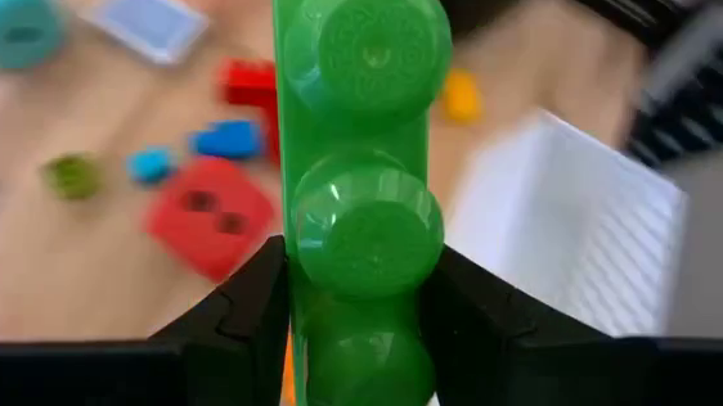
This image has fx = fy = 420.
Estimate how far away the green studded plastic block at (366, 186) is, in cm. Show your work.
Real size ≈ 3.0 cm
Edges: (283, 191), (427, 183)
Apparent size = sqrt((427 - 283)^2 + (191 - 183)^2) = 144 px
Depth = focal length * real size / apparent size = 420 * 3.0 / 144 = 8.8 cm
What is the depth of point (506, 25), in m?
0.526
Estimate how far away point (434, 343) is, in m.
0.086
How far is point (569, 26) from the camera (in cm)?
54.8
